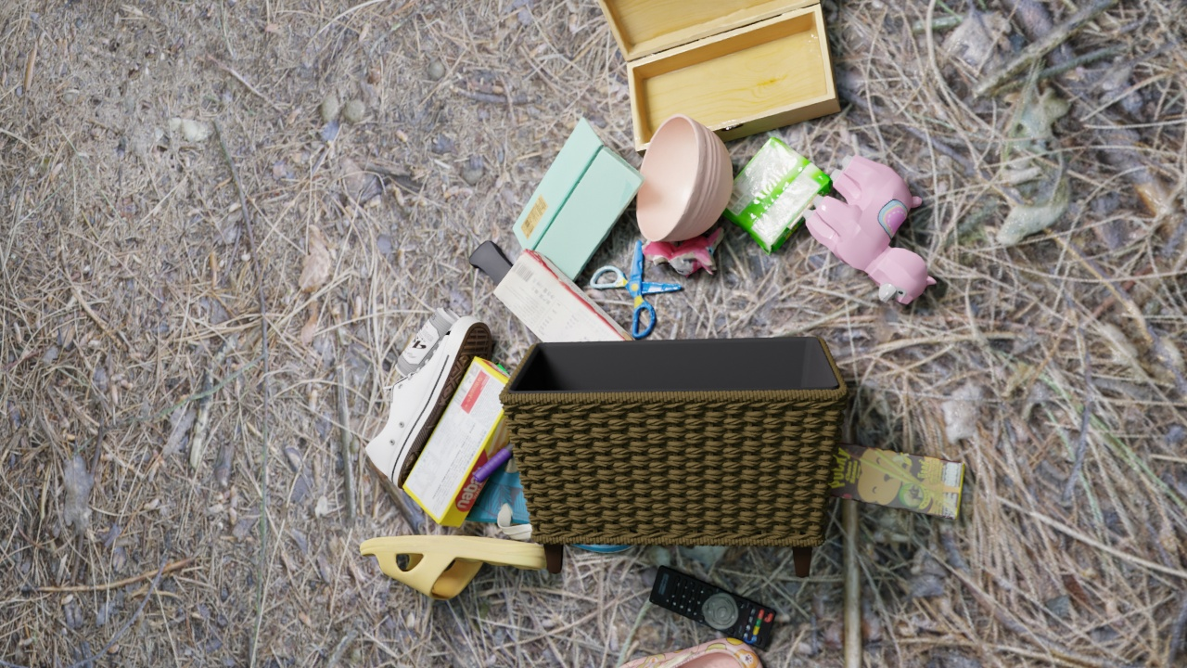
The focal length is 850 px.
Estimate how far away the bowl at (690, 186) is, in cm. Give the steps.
Edges: (684, 115), (684, 241)
Real size parallel to the image plane: about 14.9 cm
Apparent size = 241 - 115 = 126 px
Depth = focal length * real size / apparent size = 850 * 14.9 / 126 = 100.5 cm
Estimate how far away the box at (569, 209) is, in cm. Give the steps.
Edges: (597, 133), (523, 247)
Real size parallel to the image plane: about 17.4 cm
Apparent size = sqrt((597 - 523)^2 + (247 - 133)^2) = 136 px
Depth = focal length * real size / apparent size = 850 * 17.4 / 136 = 108.7 cm
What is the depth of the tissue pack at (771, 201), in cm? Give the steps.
Edges: (805, 157), (743, 229)
Real size parallel to the image plane: about 11.2 cm
Apparent size = sqrt((805 - 743)^2 + (229 - 157)^2) = 95 px
Depth = focal length * real size / apparent size = 850 * 11.2 / 95 = 100.2 cm
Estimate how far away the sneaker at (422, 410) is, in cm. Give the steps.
Edges: (476, 318), (375, 466)
Real size parallel to the image plane: about 24.0 cm
Apparent size = sqrt((476 - 375)^2 + (466 - 318)^2) = 179 px
Depth = focal length * real size / apparent size = 850 * 24.0 / 179 = 114.0 cm
